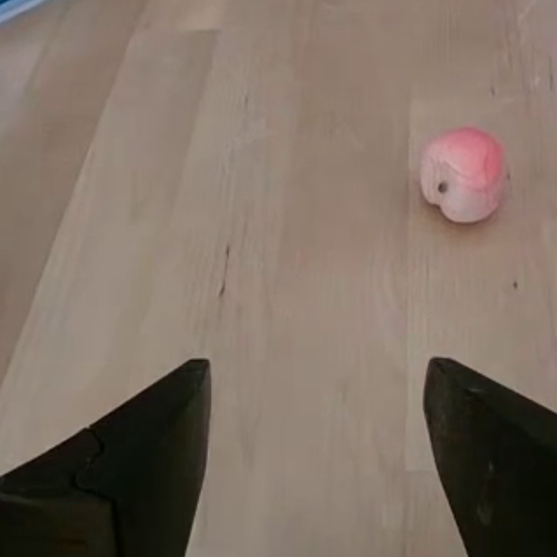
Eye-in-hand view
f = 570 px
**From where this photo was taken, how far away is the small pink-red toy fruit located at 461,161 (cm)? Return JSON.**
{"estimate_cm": 19.0}

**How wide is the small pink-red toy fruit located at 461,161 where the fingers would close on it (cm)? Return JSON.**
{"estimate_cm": 2.8}

